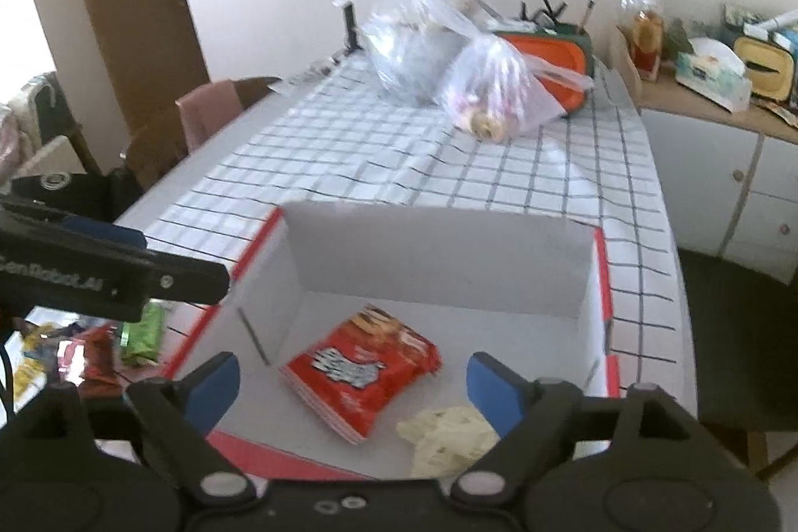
The physical width of the red checked snack packet at (350, 375) comes out to 10.0cm.
Straight-line distance, the red checked snack packet at (350, 375) to the cardboard box at (516, 287): 16.1cm.
Relative to the camera, the cardboard box at (516, 287) sits at a depth of 36.3cm.
